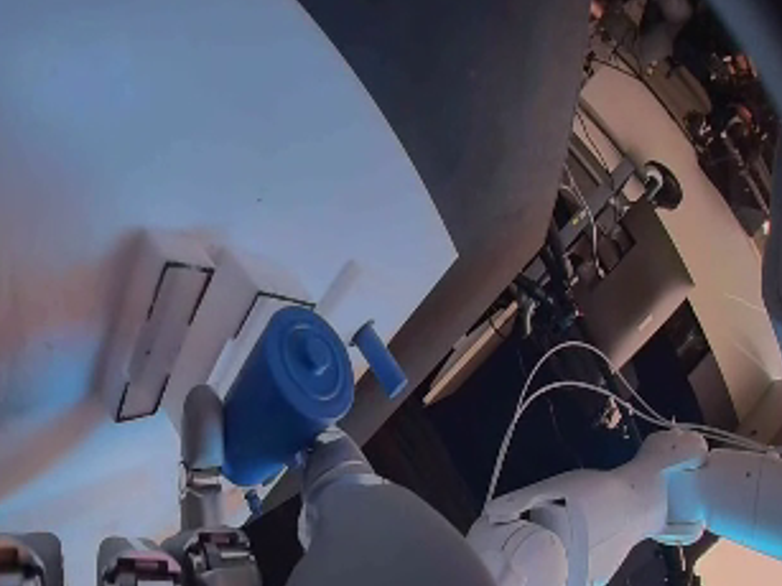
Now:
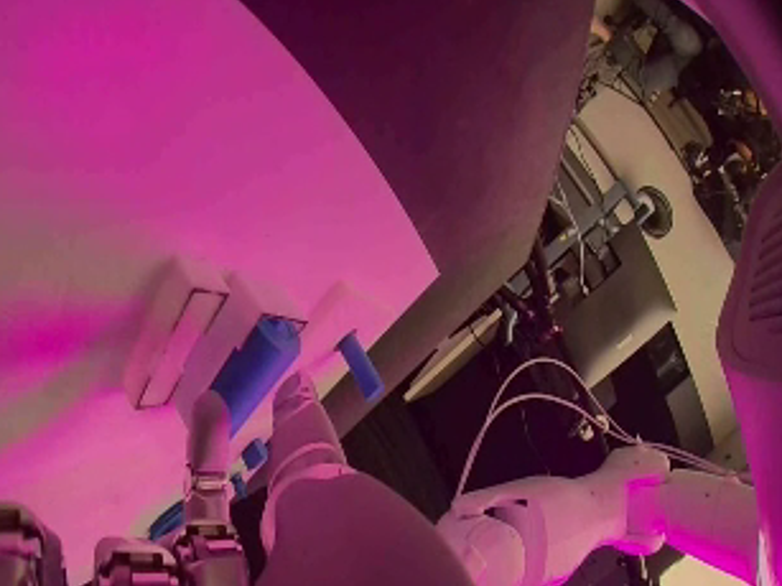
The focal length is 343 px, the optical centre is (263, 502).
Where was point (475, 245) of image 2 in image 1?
[493, 225]
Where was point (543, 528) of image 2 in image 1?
[584, 529]
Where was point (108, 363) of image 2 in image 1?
[80, 369]
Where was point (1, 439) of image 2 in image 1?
out of view
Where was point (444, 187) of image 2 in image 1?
[460, 151]
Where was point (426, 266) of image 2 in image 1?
[445, 245]
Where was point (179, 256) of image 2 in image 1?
[150, 227]
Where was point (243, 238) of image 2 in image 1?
[230, 204]
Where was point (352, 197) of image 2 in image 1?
[359, 155]
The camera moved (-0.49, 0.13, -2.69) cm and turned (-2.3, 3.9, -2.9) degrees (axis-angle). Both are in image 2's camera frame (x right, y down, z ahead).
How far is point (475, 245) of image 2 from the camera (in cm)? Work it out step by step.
Match in image 1: (493, 225)
Lens distortion: too large to triangulate
Estimated depth ≈ 27.7 cm
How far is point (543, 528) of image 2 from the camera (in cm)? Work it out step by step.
Match in image 1: (584, 529)
Lens distortion: too large to triangulate
Estimated depth ≈ 29.5 cm
